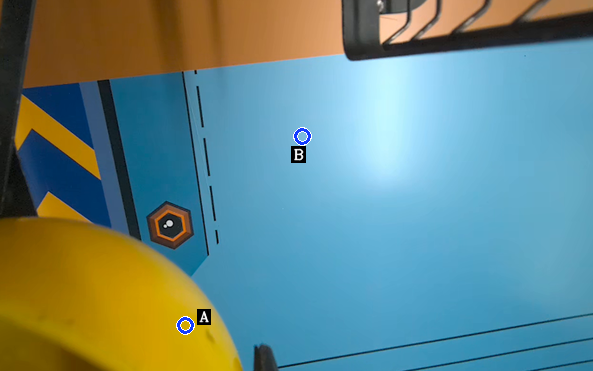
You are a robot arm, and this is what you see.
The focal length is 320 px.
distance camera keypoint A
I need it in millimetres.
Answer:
About 61 mm
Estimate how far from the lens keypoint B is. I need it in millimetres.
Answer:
About 316 mm
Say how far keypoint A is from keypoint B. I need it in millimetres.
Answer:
About 266 mm
